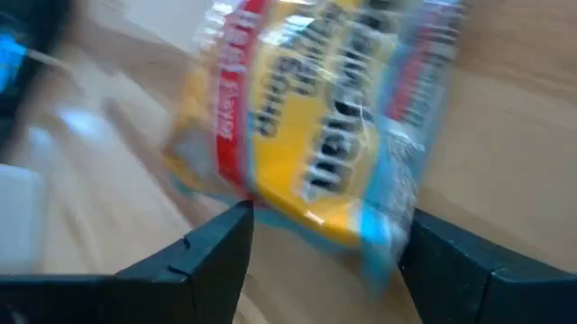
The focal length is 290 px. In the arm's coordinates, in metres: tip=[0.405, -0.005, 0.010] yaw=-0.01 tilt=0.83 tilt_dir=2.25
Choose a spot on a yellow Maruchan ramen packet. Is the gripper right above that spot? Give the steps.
Yellow Maruchan ramen packet: at (311, 112)
Where the gripper would land: (322, 212)
Offset right in the picture ≈ 0.008 m (measured parallel to the ground, though from here the point appears left of the landing spot)
Offset up in the picture ≈ 0.031 m
Picture right, in the arm's axes = (cos(yaw), sin(yaw)) = (cos(-0.01), sin(-0.01)) = (1.000, -0.010)
Picture up, in the arm's axes = (-sin(yaw), cos(yaw)) = (0.010, 1.000)
Move = offset right · picture right + offset up · picture up = 0.008 · (1.000, -0.010) + 0.031 · (0.010, 1.000) = (0.008, 0.031) m
Goal = tip + move = (0.405, -0.005) + (0.008, 0.031) = (0.413, 0.026) m
Distance to move = √(0.008² + 0.031²) = 0.032 m
Lined up (within 0.02 m)? 0.032 ≥ 0.02, so no
